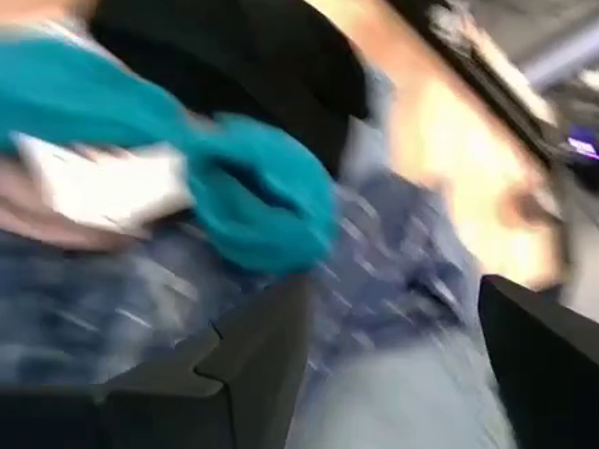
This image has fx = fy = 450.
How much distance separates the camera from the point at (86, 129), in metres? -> 0.18
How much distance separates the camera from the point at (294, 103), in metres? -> 0.33
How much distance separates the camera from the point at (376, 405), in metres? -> 0.21
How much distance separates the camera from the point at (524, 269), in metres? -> 0.55
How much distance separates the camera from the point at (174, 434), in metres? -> 0.05
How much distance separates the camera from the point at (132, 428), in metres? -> 0.04
